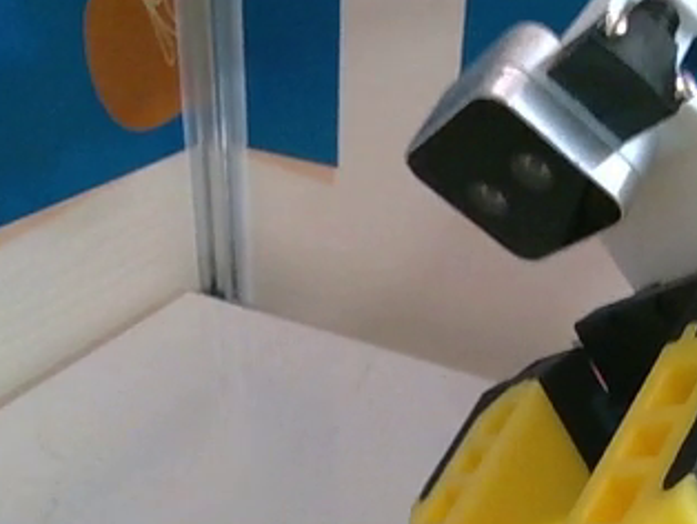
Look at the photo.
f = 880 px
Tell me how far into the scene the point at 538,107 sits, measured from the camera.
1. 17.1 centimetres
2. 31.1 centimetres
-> 1. 17.1 centimetres
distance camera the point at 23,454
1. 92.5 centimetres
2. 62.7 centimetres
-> 2. 62.7 centimetres
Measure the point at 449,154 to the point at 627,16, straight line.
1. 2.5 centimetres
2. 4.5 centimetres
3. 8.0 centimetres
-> 2. 4.5 centimetres
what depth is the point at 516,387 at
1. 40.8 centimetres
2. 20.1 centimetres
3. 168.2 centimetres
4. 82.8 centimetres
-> 2. 20.1 centimetres
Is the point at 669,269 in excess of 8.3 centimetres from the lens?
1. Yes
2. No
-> 1. Yes
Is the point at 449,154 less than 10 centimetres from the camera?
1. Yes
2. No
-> 2. No
